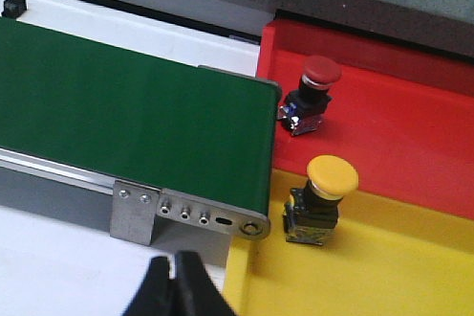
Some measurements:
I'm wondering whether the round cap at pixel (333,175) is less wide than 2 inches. Yes
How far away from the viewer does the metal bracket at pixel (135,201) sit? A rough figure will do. 13 inches
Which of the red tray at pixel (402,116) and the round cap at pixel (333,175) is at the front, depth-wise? The round cap
